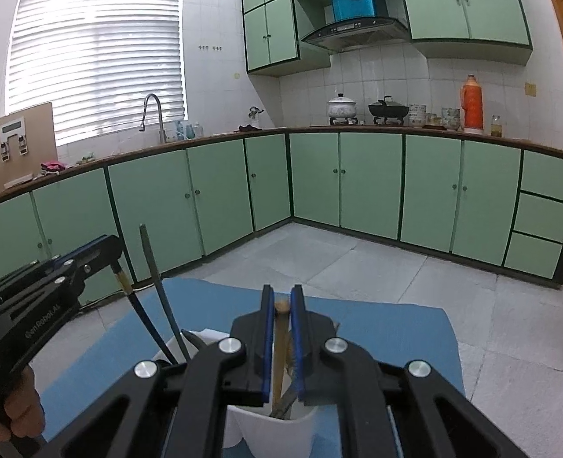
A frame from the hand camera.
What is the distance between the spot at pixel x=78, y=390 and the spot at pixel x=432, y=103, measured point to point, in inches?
90 inches.
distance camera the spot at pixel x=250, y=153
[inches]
72 inches.
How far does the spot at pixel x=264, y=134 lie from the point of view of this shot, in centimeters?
188 centimeters.
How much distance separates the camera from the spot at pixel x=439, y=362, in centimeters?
30 centimeters.
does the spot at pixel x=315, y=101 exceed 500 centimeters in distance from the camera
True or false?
False.
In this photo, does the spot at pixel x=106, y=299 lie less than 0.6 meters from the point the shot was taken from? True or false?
False.
